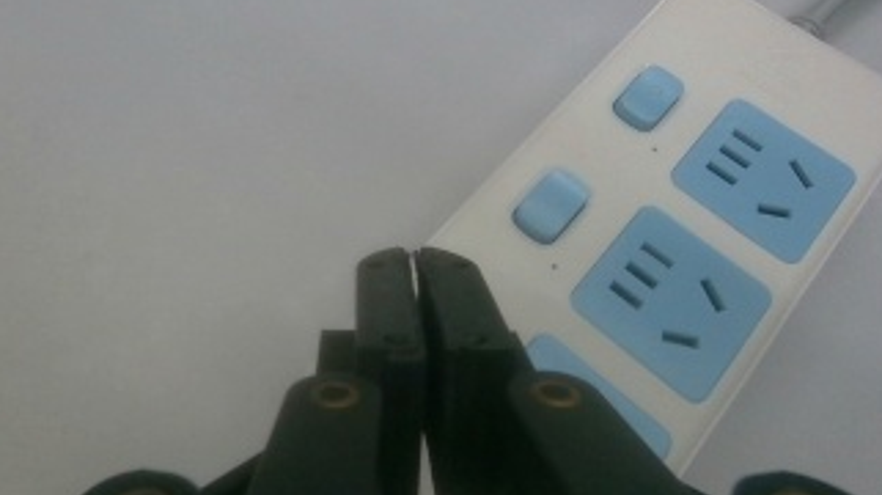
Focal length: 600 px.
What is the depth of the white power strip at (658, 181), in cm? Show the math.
Real size ≈ 6.9 cm
Opposite edges: (560, 107), (801, 290)
Apparent size = √((801 − 560)² + (290 − 107)²) = 303 px
Depth = focal length × real size / apparent size = 600 × 6.9 / 303 = 13.7 cm
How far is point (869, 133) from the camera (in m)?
0.149
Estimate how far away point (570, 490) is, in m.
0.055
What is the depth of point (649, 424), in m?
0.121
